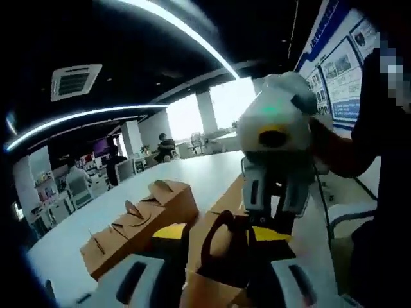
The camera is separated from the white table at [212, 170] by sixty-eight centimetres.
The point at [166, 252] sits six centimetres from the camera.
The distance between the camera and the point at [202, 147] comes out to four hundred forty-two centimetres.
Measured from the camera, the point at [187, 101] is four hundred fifty-five centimetres away.
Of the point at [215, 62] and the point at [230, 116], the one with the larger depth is the point at [230, 116].
